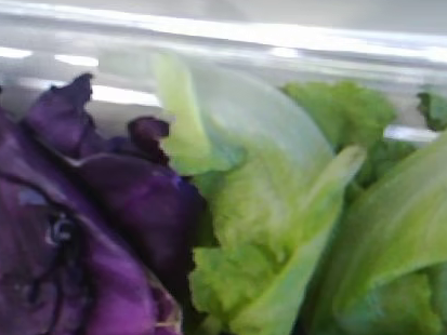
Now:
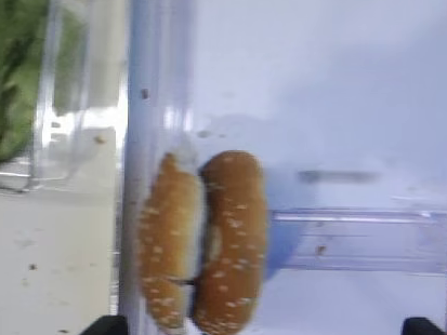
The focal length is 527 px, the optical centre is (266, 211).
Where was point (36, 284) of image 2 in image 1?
out of view
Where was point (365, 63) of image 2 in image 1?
out of view
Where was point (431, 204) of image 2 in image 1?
out of view
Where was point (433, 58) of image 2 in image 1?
out of view
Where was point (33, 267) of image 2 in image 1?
out of view
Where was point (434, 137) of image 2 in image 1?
out of view
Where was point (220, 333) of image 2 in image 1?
out of view
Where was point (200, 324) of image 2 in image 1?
out of view
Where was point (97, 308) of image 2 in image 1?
out of view
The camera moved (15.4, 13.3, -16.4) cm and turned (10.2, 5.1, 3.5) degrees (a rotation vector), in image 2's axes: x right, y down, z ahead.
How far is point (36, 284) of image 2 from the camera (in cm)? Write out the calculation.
Same point in image 1: out of view, so can't triangulate
Depth ≈ 31.6 cm
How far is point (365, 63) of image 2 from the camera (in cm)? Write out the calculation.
Same point in image 1: out of view, so can't triangulate
Depth ≈ 29.9 cm
